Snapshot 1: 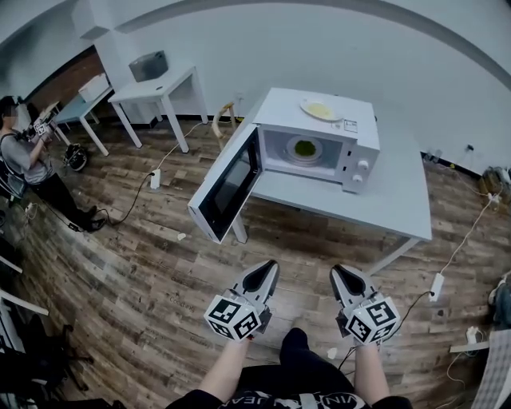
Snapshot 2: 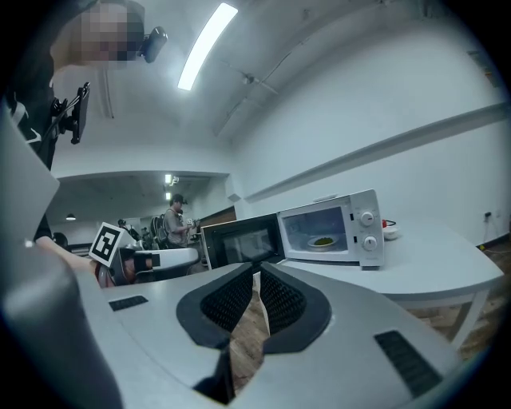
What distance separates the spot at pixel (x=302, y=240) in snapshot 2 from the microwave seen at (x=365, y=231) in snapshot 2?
411 mm
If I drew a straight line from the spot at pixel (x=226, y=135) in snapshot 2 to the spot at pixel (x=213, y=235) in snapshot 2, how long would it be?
3013 mm
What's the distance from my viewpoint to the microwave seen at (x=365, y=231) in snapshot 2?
290 mm
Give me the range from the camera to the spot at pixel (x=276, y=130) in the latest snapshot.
1857 mm
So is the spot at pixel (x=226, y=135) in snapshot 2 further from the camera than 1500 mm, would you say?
Yes
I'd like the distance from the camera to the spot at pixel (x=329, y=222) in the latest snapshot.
637 mm
